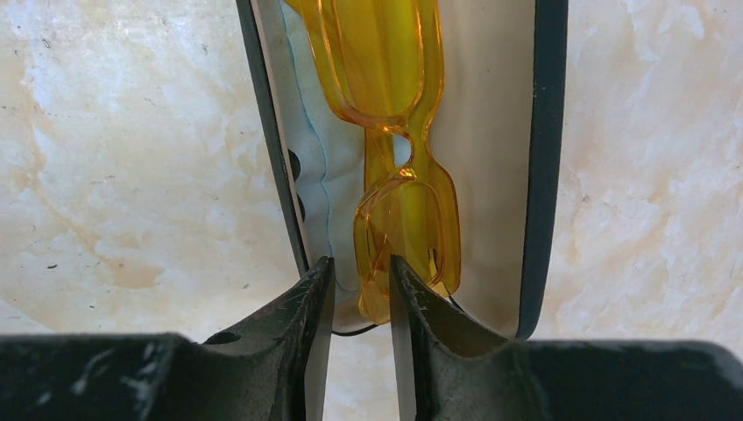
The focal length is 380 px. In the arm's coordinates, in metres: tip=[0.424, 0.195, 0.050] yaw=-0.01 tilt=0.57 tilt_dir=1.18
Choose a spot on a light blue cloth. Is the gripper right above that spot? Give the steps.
Light blue cloth: at (320, 167)
Going straight down, the gripper lands at: (360, 262)
Error right in the picture: about -0.012 m
Error up in the picture: about 0.035 m
Picture right, in the arm's axes = (cos(yaw), sin(yaw)) = (cos(-0.01), sin(-0.01)) = (1.000, -0.010)
Picture up, in the arm's axes = (-sin(yaw), cos(yaw)) = (0.010, 1.000)
Move = error right * picture right + error up * picture up = -0.012 * (1.000, -0.010) + 0.035 * (0.010, 1.000) = (-0.012, 0.035) m
Target = tip + move = (0.424, 0.195) + (-0.012, 0.035) = (0.412, 0.230) m
Distance to move = sqrt((-0.012)^2 + 0.035^2) = 0.037 m
Lined up (within 0.02 m)? 0.037 >= 0.02, so no
